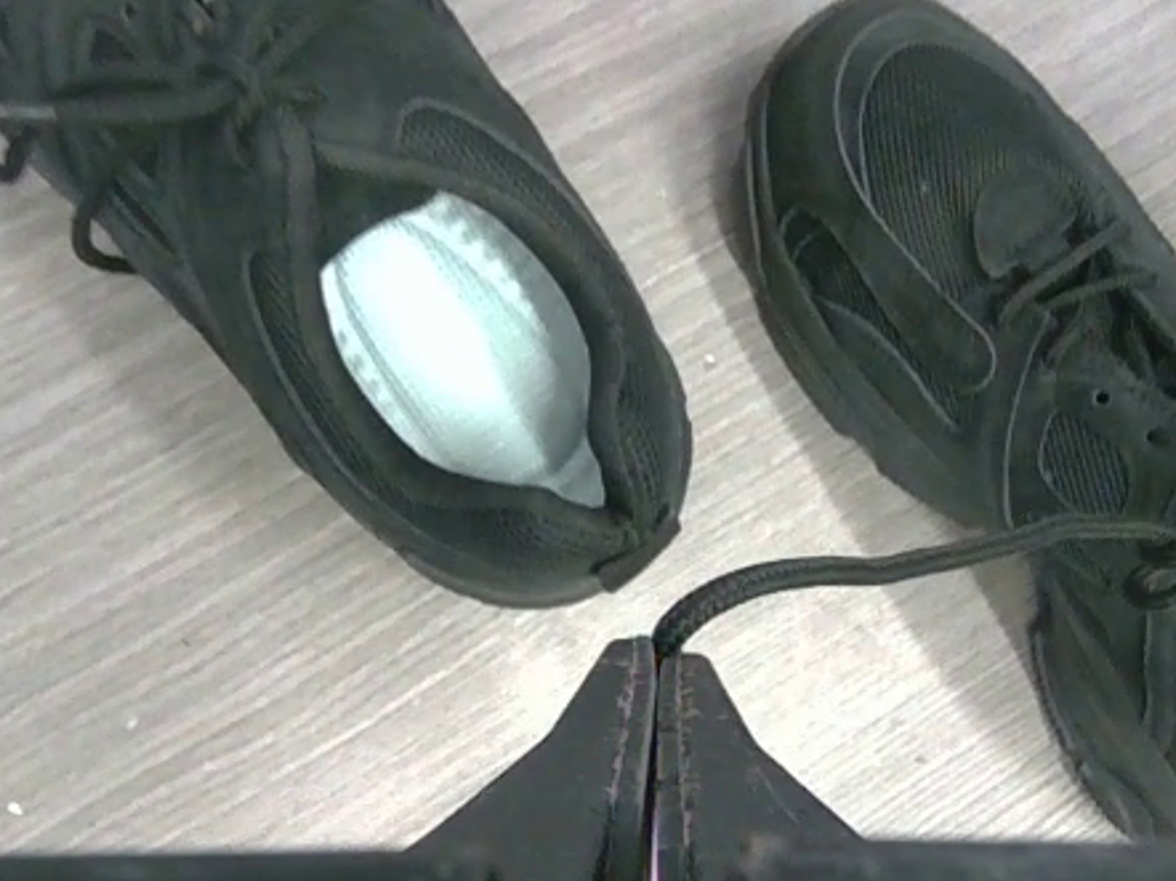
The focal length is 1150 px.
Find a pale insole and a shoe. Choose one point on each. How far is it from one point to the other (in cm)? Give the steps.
Pale insole: at (448, 302), depth ≈ 23.5 cm
Shoe: at (195, 35), depth ≈ 20.6 cm
Gap across the image ≈ 5.9 cm
Depth gap = 23.5 − 20.6 = 2.9 cm
Straight-line distance = √(gap across the image² + depth gap²) = √(5.9² + 2.9²) = 6.6 cm
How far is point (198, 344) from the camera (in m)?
0.31
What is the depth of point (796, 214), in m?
0.30
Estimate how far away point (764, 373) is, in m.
0.34
